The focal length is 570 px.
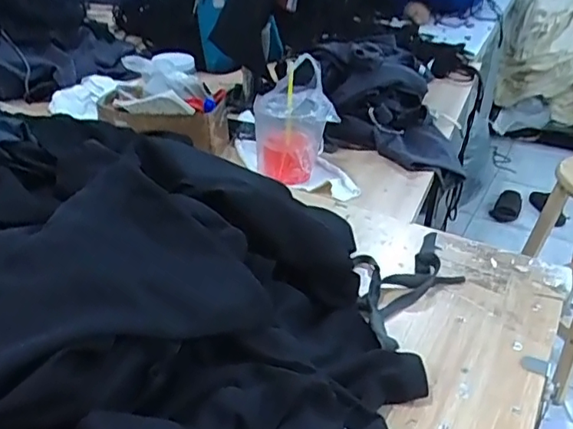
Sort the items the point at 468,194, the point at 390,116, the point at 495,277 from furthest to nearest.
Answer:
the point at 468,194 > the point at 390,116 > the point at 495,277

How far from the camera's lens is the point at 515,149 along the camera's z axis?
255.8cm

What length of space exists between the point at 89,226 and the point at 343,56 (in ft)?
2.617

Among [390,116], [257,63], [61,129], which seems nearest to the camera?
[61,129]

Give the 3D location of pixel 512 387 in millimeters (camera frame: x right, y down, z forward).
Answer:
(228, 175, 581)

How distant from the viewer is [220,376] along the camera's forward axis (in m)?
0.463

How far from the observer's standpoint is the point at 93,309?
370 mm

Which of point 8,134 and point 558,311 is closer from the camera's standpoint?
point 8,134

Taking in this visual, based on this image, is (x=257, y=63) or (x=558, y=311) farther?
(x=257, y=63)

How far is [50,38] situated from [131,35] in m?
0.450

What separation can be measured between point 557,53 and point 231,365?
1.967 metres

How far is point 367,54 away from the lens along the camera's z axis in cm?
112.1

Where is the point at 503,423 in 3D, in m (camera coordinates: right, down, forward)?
(0.207, 0.199, 0.546)

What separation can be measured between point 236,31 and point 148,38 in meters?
0.739

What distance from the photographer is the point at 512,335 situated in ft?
2.105

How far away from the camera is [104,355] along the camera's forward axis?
36.4cm

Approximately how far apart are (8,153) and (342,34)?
118.3 cm

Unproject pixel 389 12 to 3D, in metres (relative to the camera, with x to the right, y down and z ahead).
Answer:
(0.305, -0.599, 1.700)

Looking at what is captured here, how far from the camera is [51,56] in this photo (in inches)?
50.64

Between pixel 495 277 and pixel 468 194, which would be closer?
pixel 495 277

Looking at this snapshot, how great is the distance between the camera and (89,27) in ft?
4.621

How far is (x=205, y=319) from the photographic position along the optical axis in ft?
1.439

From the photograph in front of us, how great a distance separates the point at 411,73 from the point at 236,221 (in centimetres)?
69.9
